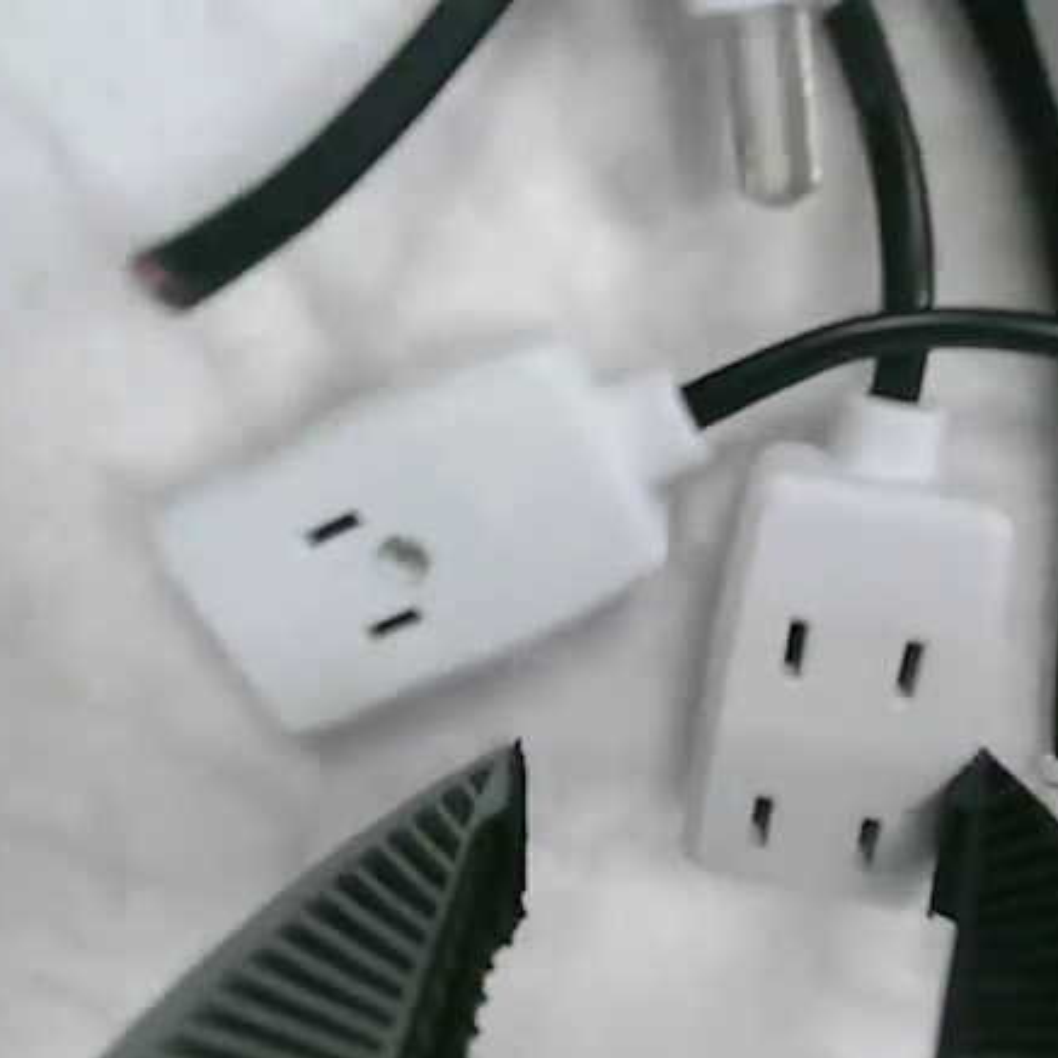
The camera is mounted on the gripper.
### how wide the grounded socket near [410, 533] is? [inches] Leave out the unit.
1.3

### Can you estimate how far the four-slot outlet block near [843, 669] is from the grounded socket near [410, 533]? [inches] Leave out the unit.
2.0

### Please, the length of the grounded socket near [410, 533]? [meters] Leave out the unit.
0.059

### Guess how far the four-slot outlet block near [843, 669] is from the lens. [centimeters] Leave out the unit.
12.3

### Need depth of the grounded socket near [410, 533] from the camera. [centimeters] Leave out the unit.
11.9

